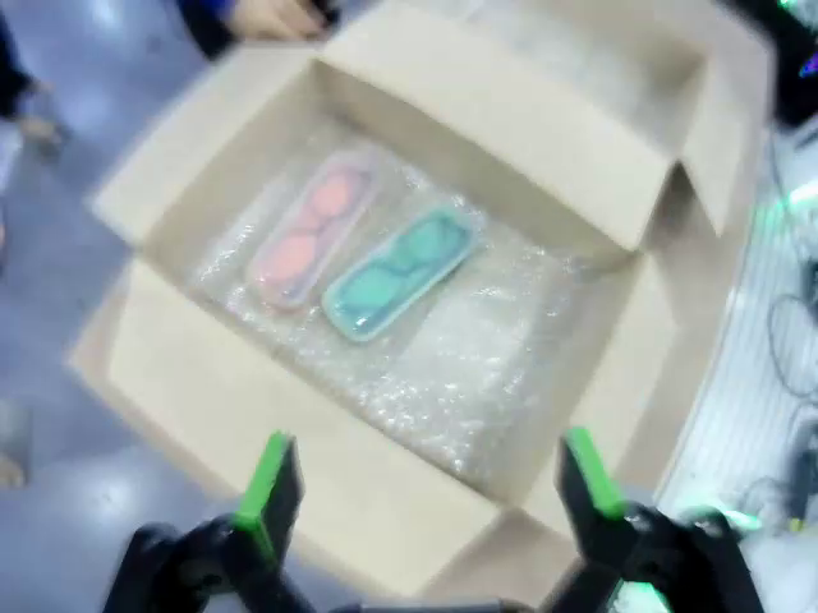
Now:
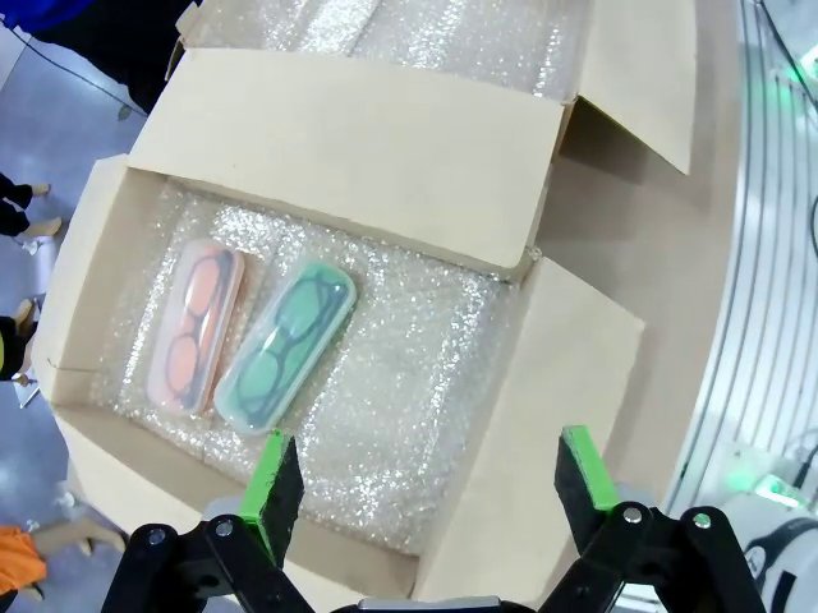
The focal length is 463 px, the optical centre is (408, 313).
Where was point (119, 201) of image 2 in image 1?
[278, 86]
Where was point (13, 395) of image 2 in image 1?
out of view
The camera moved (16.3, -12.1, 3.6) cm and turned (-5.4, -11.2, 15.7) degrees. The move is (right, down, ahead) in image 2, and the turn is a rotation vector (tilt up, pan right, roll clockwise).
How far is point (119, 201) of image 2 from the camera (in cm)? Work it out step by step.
Match in image 1: (278, 86)
Lens distortion: too large to triangulate
Estimated depth ~ 37.0 cm
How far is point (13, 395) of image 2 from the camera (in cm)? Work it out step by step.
Match in image 1: out of view, so can't triangulate
Estimated depth ~ 151.7 cm
